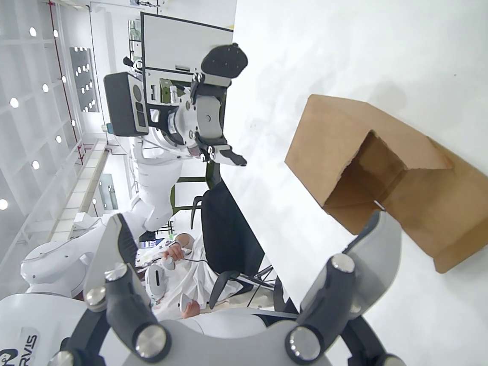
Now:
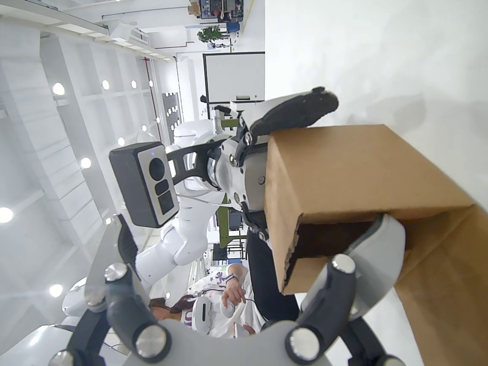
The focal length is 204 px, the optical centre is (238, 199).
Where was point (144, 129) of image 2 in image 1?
[46, 89]
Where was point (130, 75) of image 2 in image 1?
[28, 20]
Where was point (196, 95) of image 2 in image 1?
[114, 55]
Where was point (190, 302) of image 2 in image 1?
[141, 272]
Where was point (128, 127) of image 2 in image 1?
[23, 84]
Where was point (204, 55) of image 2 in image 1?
[142, 13]
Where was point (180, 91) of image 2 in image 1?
[94, 48]
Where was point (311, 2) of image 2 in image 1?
[293, 13]
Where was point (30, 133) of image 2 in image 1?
out of view
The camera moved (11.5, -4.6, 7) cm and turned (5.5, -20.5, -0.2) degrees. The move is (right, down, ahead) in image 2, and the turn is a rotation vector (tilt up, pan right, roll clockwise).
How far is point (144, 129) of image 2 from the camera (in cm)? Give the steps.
Match in image 1: (46, 89)
Lens distortion: too large to triangulate
Depth ≈ 647.1 cm
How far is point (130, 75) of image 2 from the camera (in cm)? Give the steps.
Match in image 1: (28, 20)
Lens distortion: too large to triangulate
Depth ≈ 585.9 cm
